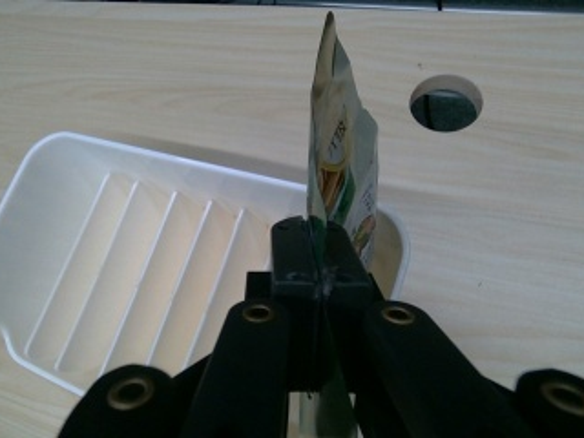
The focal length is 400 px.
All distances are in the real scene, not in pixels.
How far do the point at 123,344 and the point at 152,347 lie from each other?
22 mm

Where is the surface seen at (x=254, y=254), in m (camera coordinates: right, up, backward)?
(-0.023, -0.022, -0.242)

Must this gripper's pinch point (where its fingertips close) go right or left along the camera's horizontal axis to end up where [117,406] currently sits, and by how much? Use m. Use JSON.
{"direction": "left", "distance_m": 0.024}

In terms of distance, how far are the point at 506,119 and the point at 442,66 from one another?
0.062 metres

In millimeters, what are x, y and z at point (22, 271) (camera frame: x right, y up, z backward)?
(-174, -34, -242)

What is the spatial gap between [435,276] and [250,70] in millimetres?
221

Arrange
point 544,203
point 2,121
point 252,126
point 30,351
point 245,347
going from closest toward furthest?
point 245,347
point 30,351
point 544,203
point 252,126
point 2,121

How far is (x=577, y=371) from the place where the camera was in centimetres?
22.9

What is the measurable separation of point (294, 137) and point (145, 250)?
0.140 metres

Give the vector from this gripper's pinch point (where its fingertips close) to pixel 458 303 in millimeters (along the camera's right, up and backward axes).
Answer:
(101, -44, -138)

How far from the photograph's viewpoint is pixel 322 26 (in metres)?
0.337

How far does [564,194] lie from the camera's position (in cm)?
26.0

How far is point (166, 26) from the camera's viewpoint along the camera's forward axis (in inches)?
14.71

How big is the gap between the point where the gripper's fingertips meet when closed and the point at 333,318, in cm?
3.7

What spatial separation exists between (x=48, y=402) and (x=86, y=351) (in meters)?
0.090

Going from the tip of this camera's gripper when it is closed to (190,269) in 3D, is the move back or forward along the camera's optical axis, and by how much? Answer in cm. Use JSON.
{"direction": "forward", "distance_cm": 11.5}

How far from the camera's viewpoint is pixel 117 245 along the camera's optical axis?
24.2 cm

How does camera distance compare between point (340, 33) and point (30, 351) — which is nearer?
point (30, 351)

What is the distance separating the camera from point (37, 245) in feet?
0.812

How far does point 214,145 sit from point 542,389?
0.293 m

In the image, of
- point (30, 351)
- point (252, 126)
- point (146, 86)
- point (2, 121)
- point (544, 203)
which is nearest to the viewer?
point (30, 351)

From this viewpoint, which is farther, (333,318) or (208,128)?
(208,128)

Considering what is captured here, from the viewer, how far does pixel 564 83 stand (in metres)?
0.283

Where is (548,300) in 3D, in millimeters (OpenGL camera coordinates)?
(150, -48, -243)

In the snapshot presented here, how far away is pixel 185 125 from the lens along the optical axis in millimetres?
333

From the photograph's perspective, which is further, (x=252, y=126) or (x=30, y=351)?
(x=252, y=126)

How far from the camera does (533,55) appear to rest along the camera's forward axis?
29.3 centimetres
